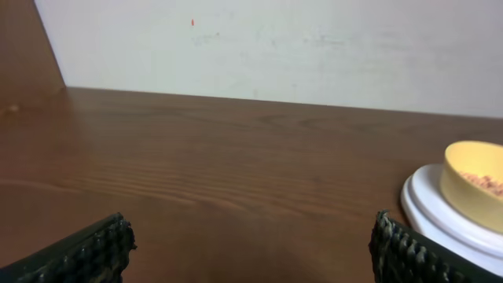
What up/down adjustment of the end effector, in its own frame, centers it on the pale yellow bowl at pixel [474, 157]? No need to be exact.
Down by 8 centimetres

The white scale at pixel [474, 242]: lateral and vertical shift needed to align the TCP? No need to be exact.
Right by 22 centimetres, down by 13 centimetres

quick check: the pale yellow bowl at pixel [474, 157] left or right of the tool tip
Right

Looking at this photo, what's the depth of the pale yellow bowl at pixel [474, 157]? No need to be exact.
About 31 centimetres

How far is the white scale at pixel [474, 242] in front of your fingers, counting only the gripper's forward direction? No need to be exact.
About 11 centimetres

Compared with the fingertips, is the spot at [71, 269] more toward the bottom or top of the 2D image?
Bottom

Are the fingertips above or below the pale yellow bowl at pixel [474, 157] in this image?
Below

